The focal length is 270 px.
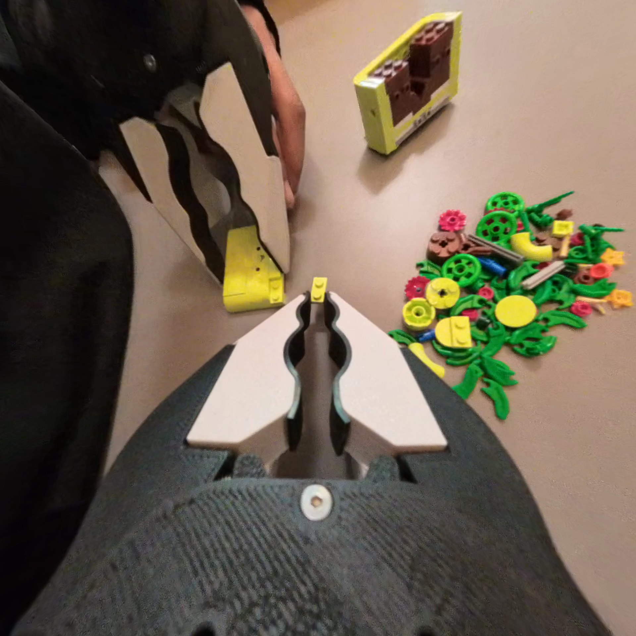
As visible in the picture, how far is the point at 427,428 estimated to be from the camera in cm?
6.8

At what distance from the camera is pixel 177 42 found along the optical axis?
0.391 ft

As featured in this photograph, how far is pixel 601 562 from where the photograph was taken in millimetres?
104

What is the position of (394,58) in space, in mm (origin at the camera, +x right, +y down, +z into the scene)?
(47, -160, 165)

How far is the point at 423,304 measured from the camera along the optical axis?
142 mm

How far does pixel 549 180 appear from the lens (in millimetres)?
154

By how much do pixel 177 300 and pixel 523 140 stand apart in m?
0.254

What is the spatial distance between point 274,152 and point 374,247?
0.078 m

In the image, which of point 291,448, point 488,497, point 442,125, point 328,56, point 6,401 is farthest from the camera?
point 328,56

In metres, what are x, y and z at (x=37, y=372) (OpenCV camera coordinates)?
(-0.164, 0.032, 0.156)

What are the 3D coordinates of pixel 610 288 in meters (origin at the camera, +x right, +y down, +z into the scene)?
(0.140, -0.014, 0.127)

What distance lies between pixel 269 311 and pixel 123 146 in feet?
0.402

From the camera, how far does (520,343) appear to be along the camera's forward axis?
0.434ft

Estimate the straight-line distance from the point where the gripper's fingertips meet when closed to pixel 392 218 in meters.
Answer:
0.073

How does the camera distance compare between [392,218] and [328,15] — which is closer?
[392,218]

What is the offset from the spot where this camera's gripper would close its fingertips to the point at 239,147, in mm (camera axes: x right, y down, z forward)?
(-40, -73, -15)

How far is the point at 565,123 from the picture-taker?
16.2 cm

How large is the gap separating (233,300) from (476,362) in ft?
0.472

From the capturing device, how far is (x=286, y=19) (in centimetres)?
26.9

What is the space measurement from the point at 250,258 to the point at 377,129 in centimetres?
11.8

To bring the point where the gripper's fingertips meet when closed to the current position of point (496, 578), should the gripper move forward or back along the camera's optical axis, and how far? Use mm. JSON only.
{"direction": "back", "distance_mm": 111}

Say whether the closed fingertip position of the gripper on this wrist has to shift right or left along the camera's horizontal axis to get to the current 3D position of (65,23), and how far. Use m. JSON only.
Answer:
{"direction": "left", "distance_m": 0.119}

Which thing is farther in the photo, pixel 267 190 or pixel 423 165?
pixel 423 165

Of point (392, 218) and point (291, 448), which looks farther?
point (392, 218)

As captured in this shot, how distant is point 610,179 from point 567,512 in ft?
0.557

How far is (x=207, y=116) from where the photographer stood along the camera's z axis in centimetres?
13.4

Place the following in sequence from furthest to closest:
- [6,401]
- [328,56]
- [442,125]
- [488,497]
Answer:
1. [328,56]
2. [442,125]
3. [6,401]
4. [488,497]
